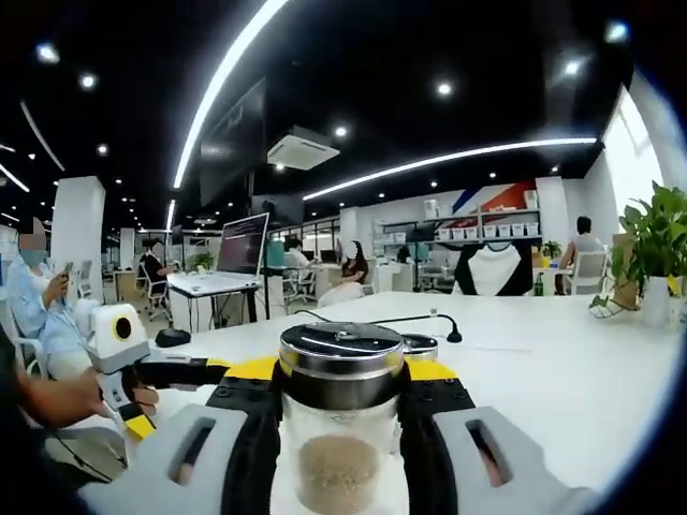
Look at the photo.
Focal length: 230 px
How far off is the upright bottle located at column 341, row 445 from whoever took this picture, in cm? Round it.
7 cm
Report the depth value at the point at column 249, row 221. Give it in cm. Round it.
80 cm
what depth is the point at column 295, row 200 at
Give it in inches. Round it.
82 in
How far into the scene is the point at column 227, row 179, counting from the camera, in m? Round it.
0.73 m
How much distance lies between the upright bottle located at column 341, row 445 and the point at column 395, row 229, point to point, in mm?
5743 mm
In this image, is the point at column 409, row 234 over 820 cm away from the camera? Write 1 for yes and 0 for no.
0
